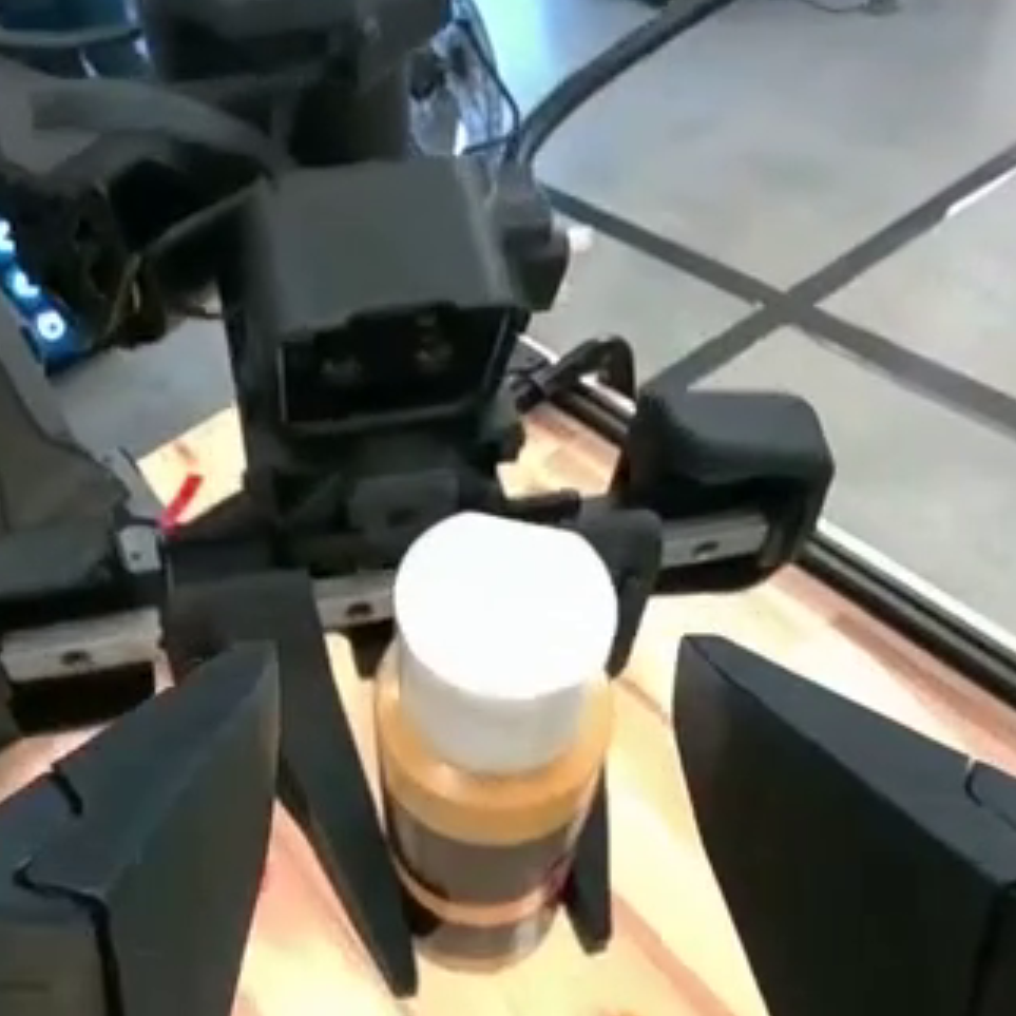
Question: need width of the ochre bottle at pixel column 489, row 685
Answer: 0.030 meters.

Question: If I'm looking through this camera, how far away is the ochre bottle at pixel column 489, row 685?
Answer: 0.119 meters.

